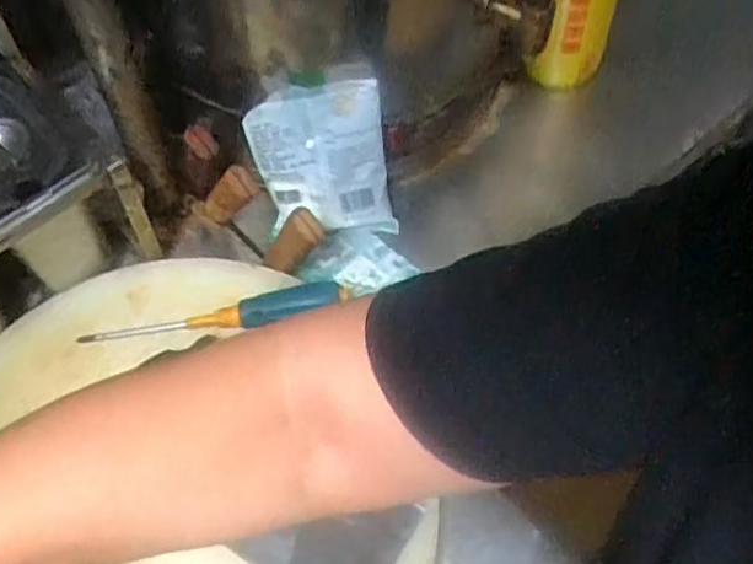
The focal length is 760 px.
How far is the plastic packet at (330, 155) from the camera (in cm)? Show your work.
Edge pixels: (250, 151), (384, 151)
Actual span ≈ 12.1 cm
Span in the image = 384 - 250 = 134 px
Distance = focal length · actual span / span in the image = 760 · 12.1 / 134 = 68.6 cm
